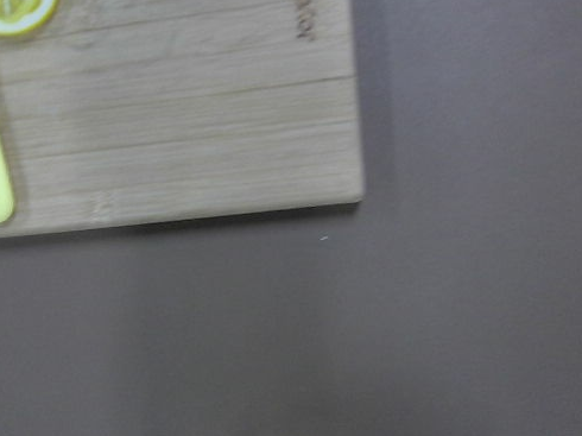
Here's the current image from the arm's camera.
Operator: is the point at (191, 77) further away than 30 inches from cam
Write 1 for yes and 0 for no.
Robot: 0
Operator: How far would I have to move to get from the point at (384, 316) to the point at (303, 182) in a straight line in inches? Round it. Just the number.
Robot: 3
Operator: What is the depth value of the point at (560, 76) in inches? Round it. Just the number.
Robot: 12
Operator: Give me the range from the camera to the point at (303, 182). (in inches) Round it. Just the number.
Robot: 12
Operator: What's the z-distance of the point at (168, 196) from the camera in inches? Round it. Just the number.
Robot: 12
Operator: What distance separates the point at (384, 316) from the camera in inches? Round it. Just the number.
Robot: 12
Operator: Looking at this photo, what's the depth of the point at (240, 305) in inches? Round it. Just the number.
Robot: 12
